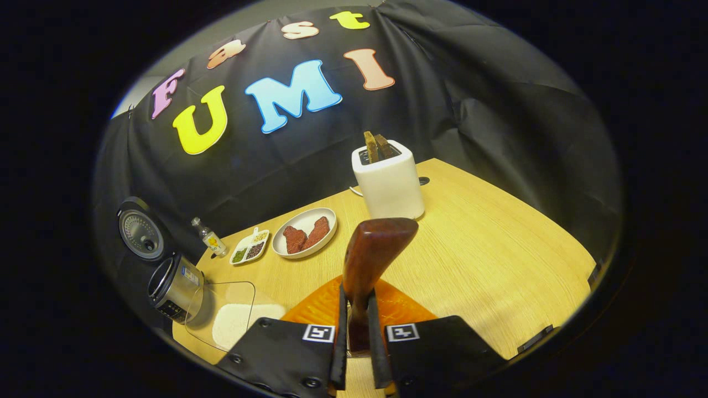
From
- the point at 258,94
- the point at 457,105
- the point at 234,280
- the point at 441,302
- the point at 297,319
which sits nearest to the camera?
the point at 297,319

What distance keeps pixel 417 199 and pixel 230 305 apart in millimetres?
555

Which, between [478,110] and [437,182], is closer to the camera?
[437,182]

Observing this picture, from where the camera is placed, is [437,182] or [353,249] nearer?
[353,249]

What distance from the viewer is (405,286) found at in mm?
255

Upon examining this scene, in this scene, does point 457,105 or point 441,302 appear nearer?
point 441,302

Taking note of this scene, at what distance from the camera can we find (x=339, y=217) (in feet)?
1.73

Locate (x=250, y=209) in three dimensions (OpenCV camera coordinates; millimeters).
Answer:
(-497, 37, 736)

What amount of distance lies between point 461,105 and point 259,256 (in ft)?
3.87

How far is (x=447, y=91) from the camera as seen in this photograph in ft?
2.23

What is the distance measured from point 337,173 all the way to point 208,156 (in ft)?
2.03

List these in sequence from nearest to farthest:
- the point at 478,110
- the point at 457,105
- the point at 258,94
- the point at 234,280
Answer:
1. the point at 234,280
2. the point at 258,94
3. the point at 478,110
4. the point at 457,105

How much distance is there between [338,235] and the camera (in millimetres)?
446

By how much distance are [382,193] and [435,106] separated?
29.33 inches

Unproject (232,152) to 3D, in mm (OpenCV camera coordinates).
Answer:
(-534, -249, 609)

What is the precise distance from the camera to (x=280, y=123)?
632 millimetres

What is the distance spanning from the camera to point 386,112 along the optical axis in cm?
70.8

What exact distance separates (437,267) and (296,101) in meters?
0.80

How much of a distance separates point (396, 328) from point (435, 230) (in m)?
0.32

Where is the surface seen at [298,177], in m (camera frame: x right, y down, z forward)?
(-0.247, -0.124, 0.742)

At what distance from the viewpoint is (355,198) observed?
0.60 m

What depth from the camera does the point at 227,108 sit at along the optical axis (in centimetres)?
51.6

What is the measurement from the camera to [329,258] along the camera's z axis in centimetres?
38.0
